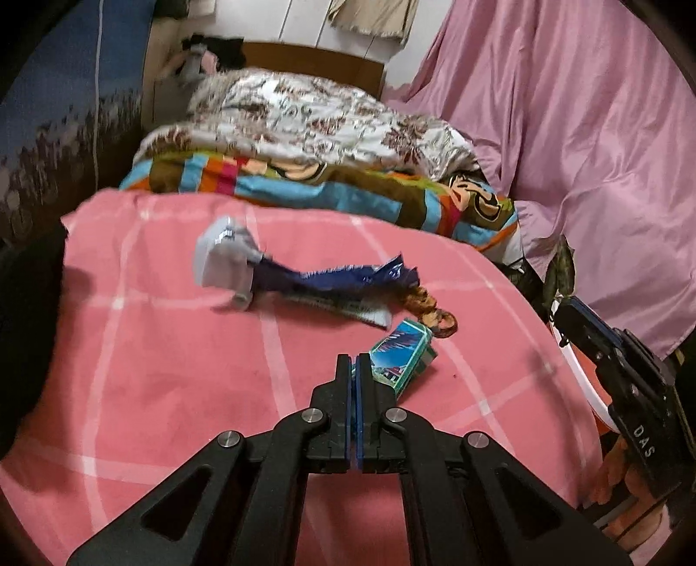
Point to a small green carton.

(402, 354)

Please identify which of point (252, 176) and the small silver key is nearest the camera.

No small silver key visible

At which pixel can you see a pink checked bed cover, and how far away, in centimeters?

(174, 383), 10.7 centimeters

